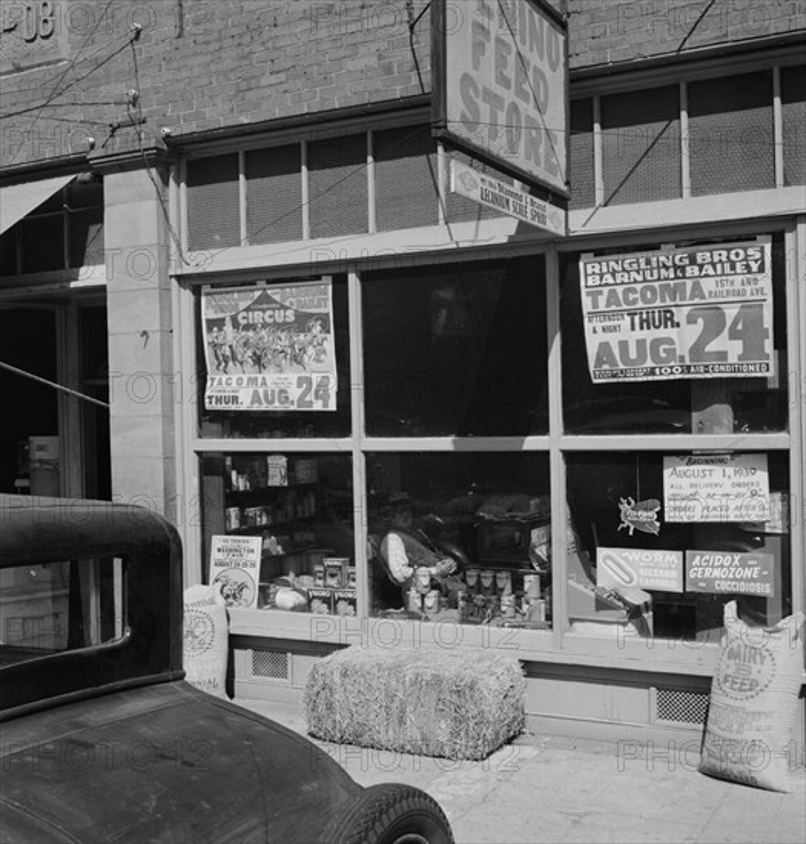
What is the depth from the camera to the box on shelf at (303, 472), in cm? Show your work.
Edges: (305, 458), (305, 483)
Physical span parallel to the image plane ≈ 19.5 cm
Apparent span = 483 - 458 = 25 px
Focal length ≈ 1090 px
Depth = focal length * physical span / apparent span = 1090 * 19.5 / 25 = 850.2 cm
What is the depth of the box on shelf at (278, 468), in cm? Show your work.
Edges: (277, 454), (277, 487)
Physical span parallel to the image plane ≈ 25.3 cm
Apparent span = 487 - 454 = 33 px
Depth = focal length * physical span / apparent span = 1090 * 25.3 / 33 = 835.7 cm
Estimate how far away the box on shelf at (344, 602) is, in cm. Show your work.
Edges: (344, 588), (344, 616)
Physical span parallel to the image plane ≈ 21.0 cm
Apparent span = 616 - 588 = 28 px
Depth = focal length * physical span / apparent span = 1090 * 21.0 / 28 = 817.5 cm
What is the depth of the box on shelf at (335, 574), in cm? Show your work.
Edges: (336, 557), (336, 588)
Physical span parallel to the image plane ≈ 23.3 cm
Apparent span = 588 - 557 = 31 px
Depth = focal length * physical span / apparent span = 1090 * 23.3 / 31 = 819.3 cm
